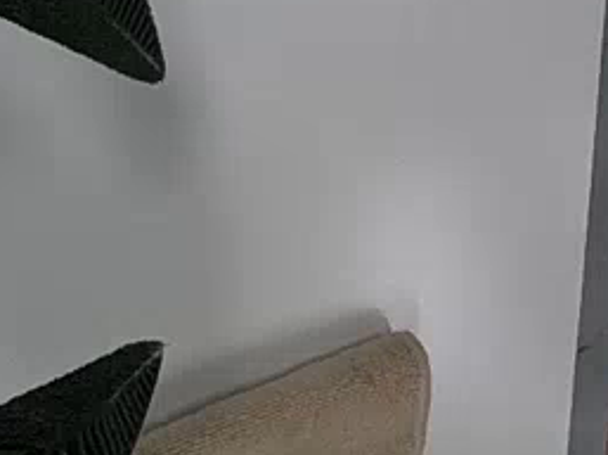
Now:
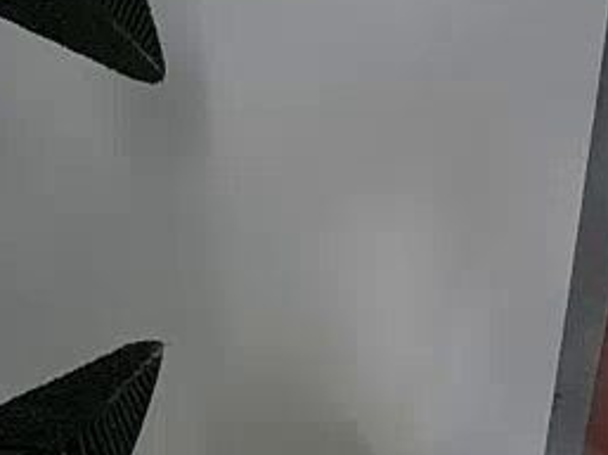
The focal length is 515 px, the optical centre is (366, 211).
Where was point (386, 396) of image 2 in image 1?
[390, 299]
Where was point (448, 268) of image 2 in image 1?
[450, 147]
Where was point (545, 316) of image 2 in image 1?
[565, 210]
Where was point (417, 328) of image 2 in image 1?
[419, 217]
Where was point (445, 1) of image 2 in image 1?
out of view
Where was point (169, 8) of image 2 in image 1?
out of view
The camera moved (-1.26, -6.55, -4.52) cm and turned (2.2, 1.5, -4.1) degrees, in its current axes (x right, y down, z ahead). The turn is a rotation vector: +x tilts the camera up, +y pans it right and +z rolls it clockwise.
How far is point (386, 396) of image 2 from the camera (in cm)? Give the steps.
Same point in image 1: (390, 299)
Lens distortion: small
With the camera's turn undone = (390, 299) rotated by (-2.2, -1.5, 4.1) degrees = (370, 320)
Disparity in y = 320 - 396 = -76 px
Pixels from centre = 320 - 211 = 109 px
Depth = (focal length * move down - pixels from centre * move ahead) / disparity = (515 * (-6.55) - 109 * (-4.52)) / (-76) = (-3373.25 - (-492.68)) / (-76) = -2880.57 / (-76) = 37.9 cm
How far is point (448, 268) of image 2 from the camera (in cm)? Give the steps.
Same point in image 1: (450, 147)
Lens distortion: small
With the camera's turn undone = (450, 147) rotated by (-2.2, -1.5, 4.1) degrees = (440, 173)
Disparity in y = 173 - 268 = -95 px
Pixels from centre = 173 - 211 = -38 px
Depth = (focal length * move down - pixels from centre * move ahead) / disparity = (515 * (-6.55) - (-38) * (-4.52)) / (-95) = (-3373.25 - 171.76) / (-95) = -3545.01 / (-95) = 37.3 cm
